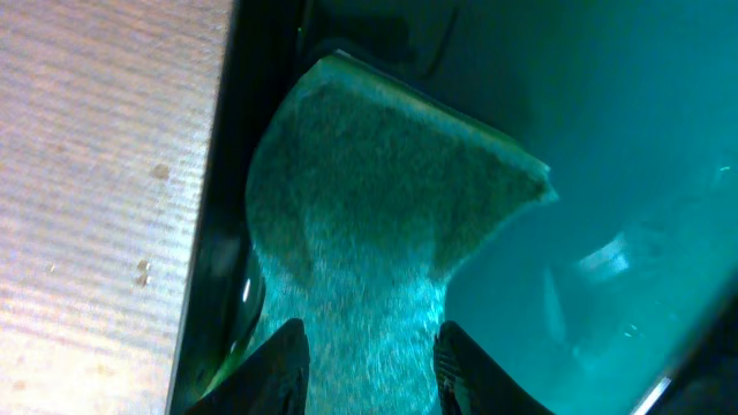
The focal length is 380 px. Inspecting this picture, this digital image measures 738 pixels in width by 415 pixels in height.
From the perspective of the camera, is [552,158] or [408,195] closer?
[408,195]

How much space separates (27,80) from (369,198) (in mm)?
104

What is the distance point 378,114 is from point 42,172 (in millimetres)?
109

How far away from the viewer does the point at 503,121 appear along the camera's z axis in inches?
4.53

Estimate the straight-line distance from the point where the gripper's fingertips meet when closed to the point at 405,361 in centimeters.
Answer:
2.4

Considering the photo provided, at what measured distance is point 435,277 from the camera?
10.2 centimetres

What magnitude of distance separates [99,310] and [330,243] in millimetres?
100

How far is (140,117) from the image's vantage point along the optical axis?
0.111 metres

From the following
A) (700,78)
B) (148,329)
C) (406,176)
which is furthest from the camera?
(148,329)

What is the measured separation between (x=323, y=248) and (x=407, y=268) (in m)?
0.023

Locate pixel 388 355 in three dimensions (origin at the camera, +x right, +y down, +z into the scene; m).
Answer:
(0.005, 0.044, 0.111)

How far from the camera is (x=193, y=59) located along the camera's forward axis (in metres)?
0.106

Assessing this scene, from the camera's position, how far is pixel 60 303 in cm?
13.3

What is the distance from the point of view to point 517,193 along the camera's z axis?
0.302 feet

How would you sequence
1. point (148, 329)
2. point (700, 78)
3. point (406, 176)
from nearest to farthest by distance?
point (406, 176) → point (700, 78) → point (148, 329)

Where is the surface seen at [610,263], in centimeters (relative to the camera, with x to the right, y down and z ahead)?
(8.7, 2.0, 13.6)

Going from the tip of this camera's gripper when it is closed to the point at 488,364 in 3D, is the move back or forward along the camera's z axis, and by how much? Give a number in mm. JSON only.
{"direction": "back", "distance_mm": 26}

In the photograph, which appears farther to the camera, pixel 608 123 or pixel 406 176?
pixel 608 123

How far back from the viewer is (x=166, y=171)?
4.61 inches

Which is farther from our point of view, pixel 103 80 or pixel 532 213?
pixel 532 213

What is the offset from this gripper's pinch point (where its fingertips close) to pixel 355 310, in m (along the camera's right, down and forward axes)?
(-0.004, -0.005, 0.010)

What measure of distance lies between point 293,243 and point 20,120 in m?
0.091

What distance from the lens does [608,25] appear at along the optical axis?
0.107m

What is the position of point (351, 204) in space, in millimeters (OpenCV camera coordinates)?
(-5, -1, 93)

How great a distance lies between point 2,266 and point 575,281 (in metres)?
0.202

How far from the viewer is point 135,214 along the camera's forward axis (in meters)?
0.122

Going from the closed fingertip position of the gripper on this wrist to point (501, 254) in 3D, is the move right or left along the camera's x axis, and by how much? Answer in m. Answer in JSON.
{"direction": "right", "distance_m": 0.047}
